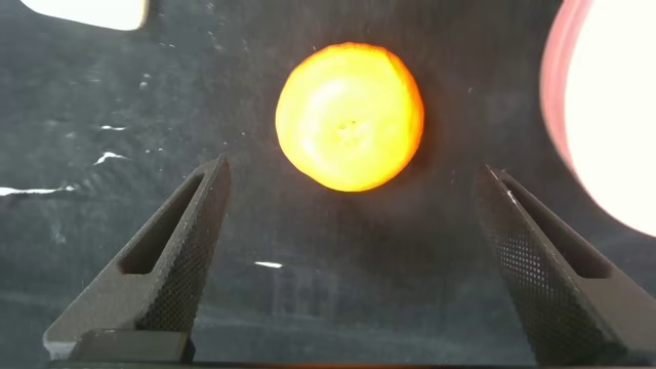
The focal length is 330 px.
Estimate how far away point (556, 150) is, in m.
0.199
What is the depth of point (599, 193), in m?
0.136
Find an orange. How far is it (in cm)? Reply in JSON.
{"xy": [350, 116], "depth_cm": 14.9}
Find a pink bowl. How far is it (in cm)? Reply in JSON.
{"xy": [615, 113], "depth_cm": 12.3}
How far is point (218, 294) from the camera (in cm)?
26.7
